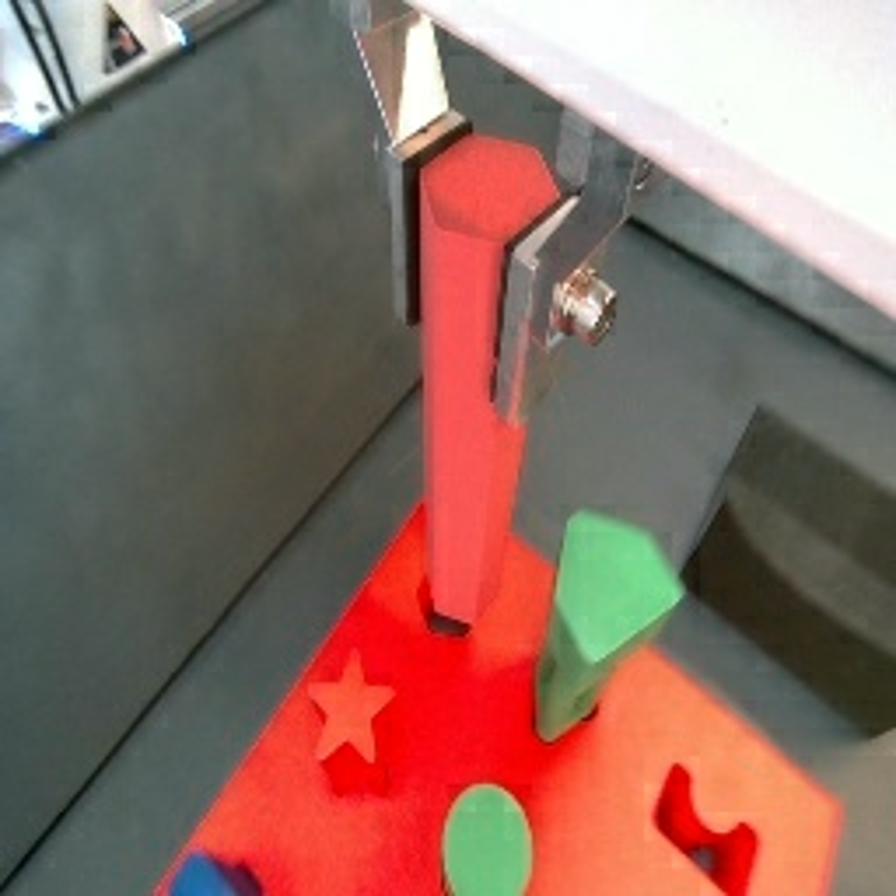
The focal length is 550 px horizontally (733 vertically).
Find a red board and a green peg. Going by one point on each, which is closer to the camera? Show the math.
Red board: at (463, 708), depth ≈ 26.6 cm
Green peg: at (488, 841), depth ≈ 19.5 cm
Compare the depths: 19.5 < 26.6
Answer: green peg
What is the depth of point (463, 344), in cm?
13.8
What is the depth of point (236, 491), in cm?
33.8
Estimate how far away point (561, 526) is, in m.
0.367
